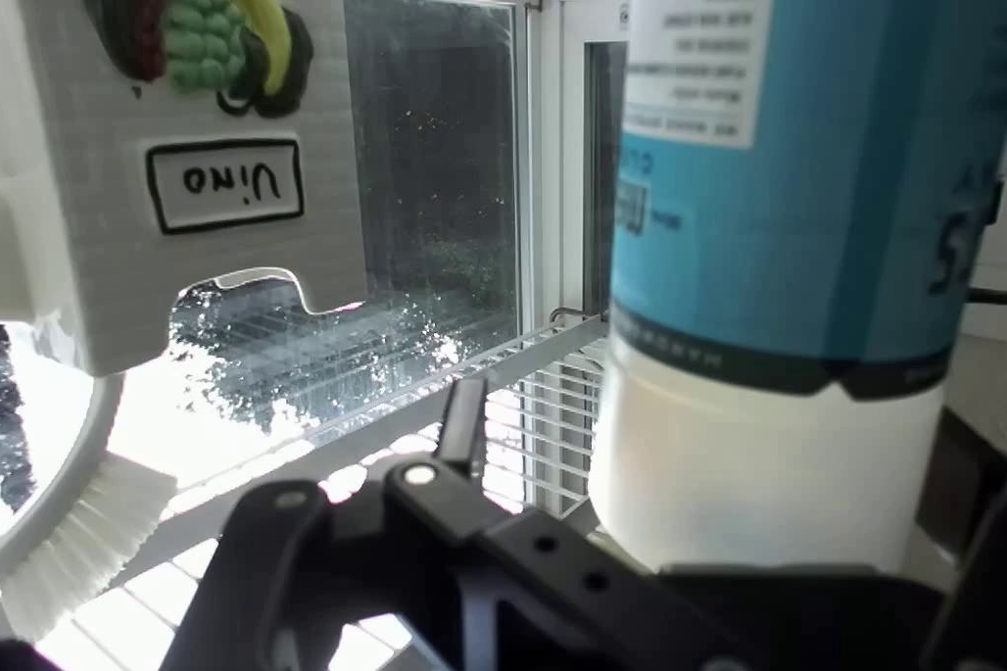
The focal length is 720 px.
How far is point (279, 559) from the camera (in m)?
0.09
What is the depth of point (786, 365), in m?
0.10
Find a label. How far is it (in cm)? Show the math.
Location: (223, 182)
Endpoints: (149, 191), (301, 177)
Span in the image = sqrt((301 - 149)^2 + (191 - 177)^2) = 153 px
Real span ≈ 5.5 cm
Distance from the camera = focal length * real span / span in the image = 720 * 5.5 / 153 = 25.9 cm
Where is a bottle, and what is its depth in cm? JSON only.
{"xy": [824, 79], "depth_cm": 9.1}
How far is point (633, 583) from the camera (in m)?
0.08
